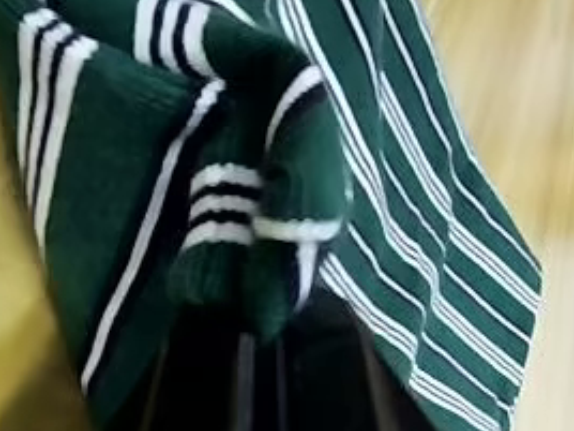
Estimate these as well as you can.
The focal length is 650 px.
Quick one: depth of pixel (22, 112)?

About 0.089 m from the camera.

Identify the one closer to the camera: pixel (485, 309) or the fabric seen at (208, 110).

That would be the fabric seen at (208, 110).

Out of pixel (367, 50) and pixel (41, 151), which one is the farther away?

Pixel (367, 50) sits farther back.

Pixel (294, 346) is less than 0.11 m from camera, true?

yes

Find the depth of pixel (174, 24).

That's 0.091 m.

Depth reading at pixel (7, 127)?

The depth is 0.094 m.

Next, the distance between pixel (22, 112) and pixel (41, 151).

That's roughly 0.006 m.

